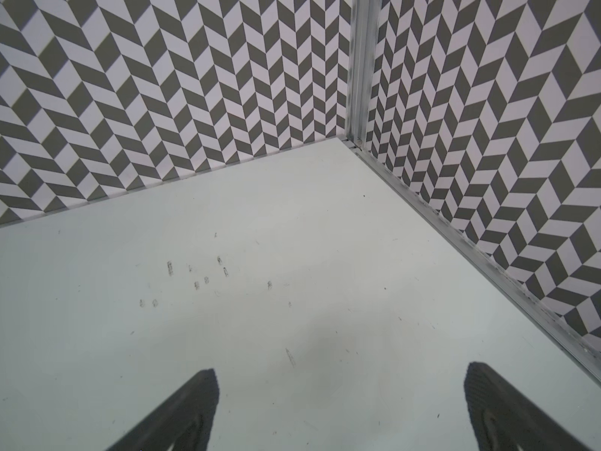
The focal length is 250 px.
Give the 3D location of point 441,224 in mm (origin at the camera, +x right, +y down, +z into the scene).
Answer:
(201, 0, 349)

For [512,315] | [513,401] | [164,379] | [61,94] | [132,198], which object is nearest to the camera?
[513,401]

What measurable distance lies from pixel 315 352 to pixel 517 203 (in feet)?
0.896

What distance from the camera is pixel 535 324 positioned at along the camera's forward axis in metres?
0.252

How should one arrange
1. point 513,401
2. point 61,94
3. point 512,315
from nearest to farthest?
point 513,401, point 512,315, point 61,94

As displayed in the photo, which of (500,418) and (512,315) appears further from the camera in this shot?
(512,315)

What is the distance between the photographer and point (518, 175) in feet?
0.884

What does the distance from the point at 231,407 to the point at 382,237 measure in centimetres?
23.5

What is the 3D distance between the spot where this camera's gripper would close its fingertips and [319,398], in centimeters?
13.3

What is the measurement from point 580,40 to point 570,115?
0.180 feet

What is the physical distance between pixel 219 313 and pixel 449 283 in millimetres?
250

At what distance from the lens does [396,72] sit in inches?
14.74

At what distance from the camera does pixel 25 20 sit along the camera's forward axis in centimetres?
28.2

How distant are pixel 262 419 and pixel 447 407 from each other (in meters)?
0.146

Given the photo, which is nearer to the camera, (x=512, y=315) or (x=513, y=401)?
(x=513, y=401)

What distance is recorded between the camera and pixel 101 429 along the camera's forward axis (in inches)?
7.34

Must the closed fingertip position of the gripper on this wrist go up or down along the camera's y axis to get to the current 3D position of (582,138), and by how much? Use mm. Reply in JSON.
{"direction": "up", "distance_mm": 126}

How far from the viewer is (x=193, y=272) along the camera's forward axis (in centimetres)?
28.2

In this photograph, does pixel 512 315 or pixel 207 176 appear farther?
pixel 207 176

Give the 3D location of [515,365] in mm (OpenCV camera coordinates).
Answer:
(195, 118, 218)

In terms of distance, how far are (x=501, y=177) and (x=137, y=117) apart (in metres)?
0.482

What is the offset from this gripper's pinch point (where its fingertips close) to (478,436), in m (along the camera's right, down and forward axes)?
(0.050, 0.013, -0.013)

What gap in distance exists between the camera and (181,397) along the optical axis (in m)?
0.078

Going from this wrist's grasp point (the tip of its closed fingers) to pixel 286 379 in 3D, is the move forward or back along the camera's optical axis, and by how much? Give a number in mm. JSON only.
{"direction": "forward", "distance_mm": 117}

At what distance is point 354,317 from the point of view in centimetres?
24.7

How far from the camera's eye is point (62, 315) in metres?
0.252

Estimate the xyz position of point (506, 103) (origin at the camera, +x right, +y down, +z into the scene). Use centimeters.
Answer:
(22.0, -12.1, 26.1)
